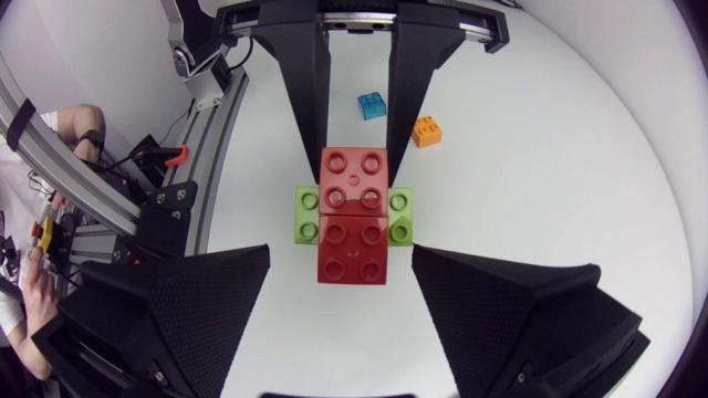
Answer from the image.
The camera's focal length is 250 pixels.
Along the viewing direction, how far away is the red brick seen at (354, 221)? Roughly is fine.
11 centimetres.
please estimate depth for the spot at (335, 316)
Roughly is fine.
21 centimetres.
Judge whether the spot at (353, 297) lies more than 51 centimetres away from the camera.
No.
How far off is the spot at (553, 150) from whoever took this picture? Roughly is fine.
26 centimetres.
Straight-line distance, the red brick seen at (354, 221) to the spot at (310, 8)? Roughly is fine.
10 centimetres.
